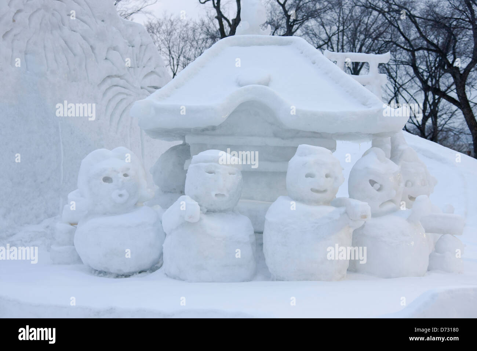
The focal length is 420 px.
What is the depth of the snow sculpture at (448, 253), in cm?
269.1
